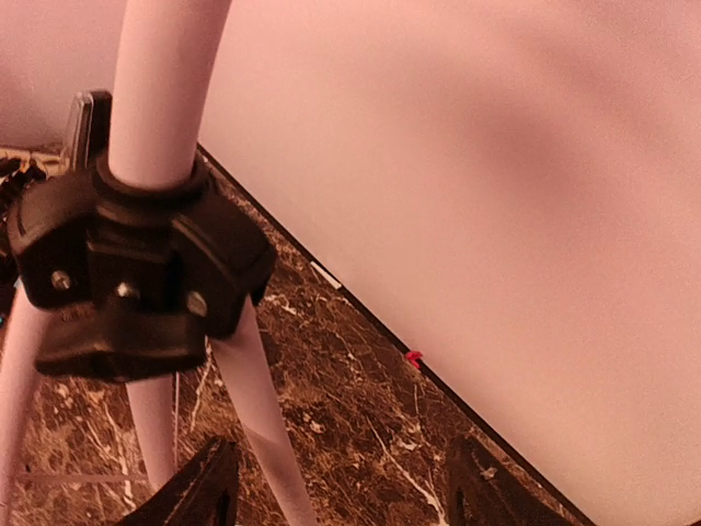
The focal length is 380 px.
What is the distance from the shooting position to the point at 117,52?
1.827ft

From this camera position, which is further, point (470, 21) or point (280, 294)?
point (280, 294)

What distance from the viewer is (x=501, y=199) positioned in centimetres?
38.1

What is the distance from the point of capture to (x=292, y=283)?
1.658 ft

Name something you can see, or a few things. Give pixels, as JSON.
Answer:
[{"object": "black leg collar", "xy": [131, 274]}]

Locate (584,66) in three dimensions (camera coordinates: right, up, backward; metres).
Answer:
(0.244, 0.198, -0.284)

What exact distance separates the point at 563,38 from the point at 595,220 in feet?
0.625

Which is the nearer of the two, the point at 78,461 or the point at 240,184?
the point at 78,461

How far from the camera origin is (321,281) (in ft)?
1.735

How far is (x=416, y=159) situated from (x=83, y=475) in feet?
1.570

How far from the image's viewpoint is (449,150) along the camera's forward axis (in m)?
0.405

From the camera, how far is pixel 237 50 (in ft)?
1.943

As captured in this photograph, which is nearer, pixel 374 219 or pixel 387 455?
pixel 387 455

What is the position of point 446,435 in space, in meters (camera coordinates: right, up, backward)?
(0.126, -0.204, -0.404)

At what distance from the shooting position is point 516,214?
14.71 inches

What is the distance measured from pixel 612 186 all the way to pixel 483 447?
0.337 m

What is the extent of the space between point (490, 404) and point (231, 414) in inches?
12.77

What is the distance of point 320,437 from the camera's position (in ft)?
1.154
